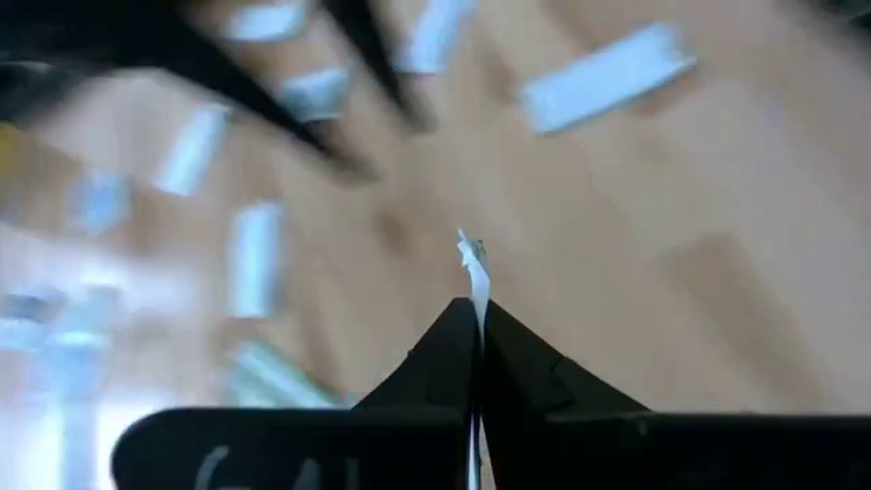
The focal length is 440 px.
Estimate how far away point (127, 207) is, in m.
0.390
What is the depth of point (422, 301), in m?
0.252
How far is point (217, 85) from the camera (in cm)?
10.1
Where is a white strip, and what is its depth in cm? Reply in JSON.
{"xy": [633, 67], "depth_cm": 25.4}
